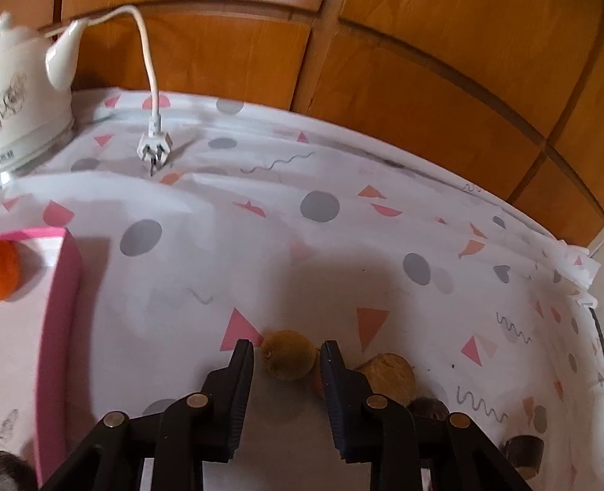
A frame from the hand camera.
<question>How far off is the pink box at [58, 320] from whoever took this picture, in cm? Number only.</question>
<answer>9.4</answer>
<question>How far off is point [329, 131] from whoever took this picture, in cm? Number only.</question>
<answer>31.2</answer>
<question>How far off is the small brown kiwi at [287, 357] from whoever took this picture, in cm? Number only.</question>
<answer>12.6</answer>
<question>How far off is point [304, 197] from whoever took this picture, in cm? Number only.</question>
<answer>21.6</answer>
